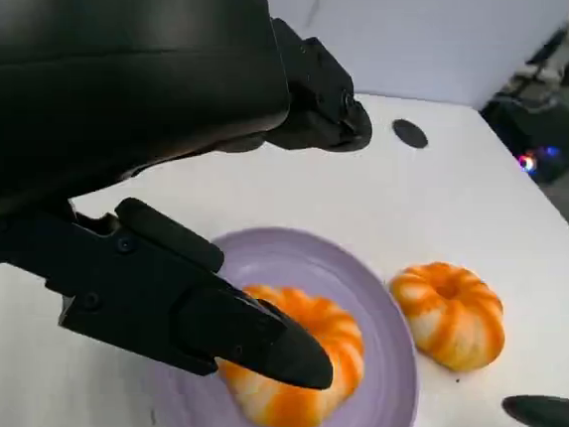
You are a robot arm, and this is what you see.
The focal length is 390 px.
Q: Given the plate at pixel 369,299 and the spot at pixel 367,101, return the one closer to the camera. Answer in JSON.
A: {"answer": "plate at pixel 369,299"}
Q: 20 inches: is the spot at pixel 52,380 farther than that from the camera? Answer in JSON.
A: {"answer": false}
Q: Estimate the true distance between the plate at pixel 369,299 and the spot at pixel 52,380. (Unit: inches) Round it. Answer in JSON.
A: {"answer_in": 9}
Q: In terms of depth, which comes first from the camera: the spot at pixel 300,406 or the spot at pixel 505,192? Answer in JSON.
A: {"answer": "spot at pixel 300,406"}
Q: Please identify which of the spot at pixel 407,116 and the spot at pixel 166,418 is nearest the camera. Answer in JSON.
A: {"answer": "spot at pixel 166,418"}
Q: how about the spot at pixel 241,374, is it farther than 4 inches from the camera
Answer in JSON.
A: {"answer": true}
